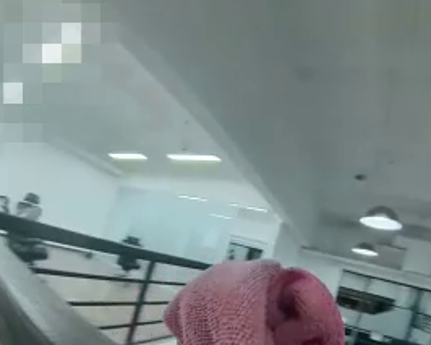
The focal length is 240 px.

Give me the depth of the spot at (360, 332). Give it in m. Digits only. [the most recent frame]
5.77
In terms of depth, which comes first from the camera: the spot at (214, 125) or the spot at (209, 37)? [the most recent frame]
spot at (209, 37)
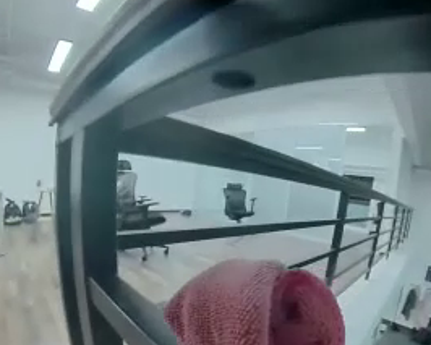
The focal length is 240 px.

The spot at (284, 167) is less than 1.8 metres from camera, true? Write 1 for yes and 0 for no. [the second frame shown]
1
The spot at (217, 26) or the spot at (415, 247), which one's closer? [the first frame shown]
spot at (217, 26)
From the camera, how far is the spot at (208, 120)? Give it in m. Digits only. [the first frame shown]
2.24
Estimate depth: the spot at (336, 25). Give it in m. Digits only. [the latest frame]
0.17
